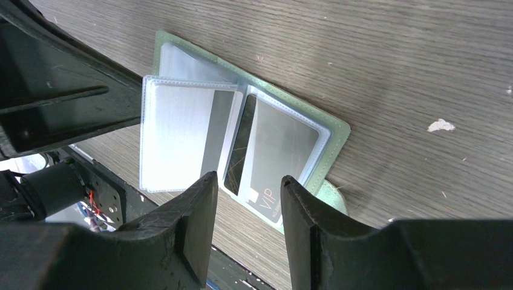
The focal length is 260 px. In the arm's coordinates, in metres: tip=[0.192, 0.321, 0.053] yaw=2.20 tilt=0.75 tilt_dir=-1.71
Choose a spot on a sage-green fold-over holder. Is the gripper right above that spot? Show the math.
Sage-green fold-over holder: pixel (274, 138)
Where the gripper would land: (278, 158)
Error right in the picture ≈ -0.003 m
Error up in the picture ≈ 0.013 m
Picture right, in the arm's axes = (cos(yaw), sin(yaw)) = (cos(2.20), sin(2.20)) = (-0.589, 0.808)
Picture up, in the arm's axes = (-sin(yaw), cos(yaw)) = (-0.808, -0.589)
Move = error right * picture right + error up * picture up = -0.003 * (-0.589, 0.808) + 0.013 * (-0.808, -0.589) = (-0.009, -0.010) m
Goal = tip + move = (0.192, 0.321) + (-0.009, -0.010) = (0.183, 0.311) m
Distance to move = sqrt((-0.009)^2 + (-0.010)^2) = 0.013 m
Lined up (within 0.02 m)? 0.013 < 0.02, so yes
